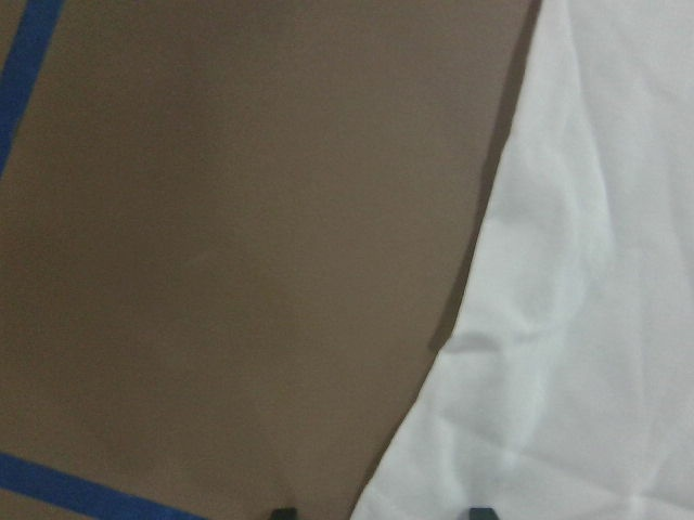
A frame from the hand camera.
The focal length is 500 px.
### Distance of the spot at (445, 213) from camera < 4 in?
No.

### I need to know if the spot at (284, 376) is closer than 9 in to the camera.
Yes.

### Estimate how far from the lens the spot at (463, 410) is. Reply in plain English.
The spot at (463, 410) sits about 5.9 in away.

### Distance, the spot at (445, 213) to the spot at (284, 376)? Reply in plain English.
Estimated: 2.6 in.

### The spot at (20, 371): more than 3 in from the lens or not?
Yes.

